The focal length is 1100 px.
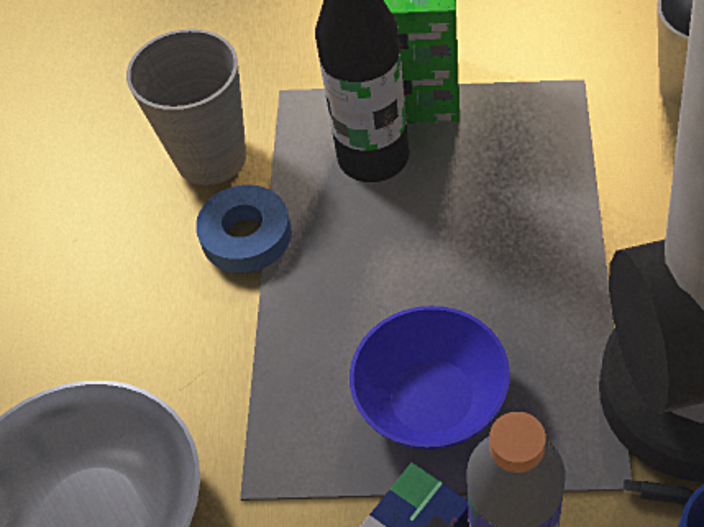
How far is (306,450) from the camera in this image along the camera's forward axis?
765mm

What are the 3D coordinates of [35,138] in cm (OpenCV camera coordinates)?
(-26.9, -10.6, 96.5)

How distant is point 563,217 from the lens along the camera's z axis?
85.6 cm

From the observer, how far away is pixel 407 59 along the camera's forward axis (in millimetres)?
868

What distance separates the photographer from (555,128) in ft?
2.983

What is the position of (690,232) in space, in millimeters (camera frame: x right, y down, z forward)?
(184, -17, 586)

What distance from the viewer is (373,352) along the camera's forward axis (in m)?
0.778

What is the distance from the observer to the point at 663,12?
0.882 m

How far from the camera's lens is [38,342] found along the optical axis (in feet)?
2.771

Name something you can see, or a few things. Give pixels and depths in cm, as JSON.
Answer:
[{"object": "cup", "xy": [186, 79], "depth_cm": 90.4}, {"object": "bottle", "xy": [360, 56], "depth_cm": 78.3}]

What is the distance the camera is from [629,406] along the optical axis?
0.719 meters
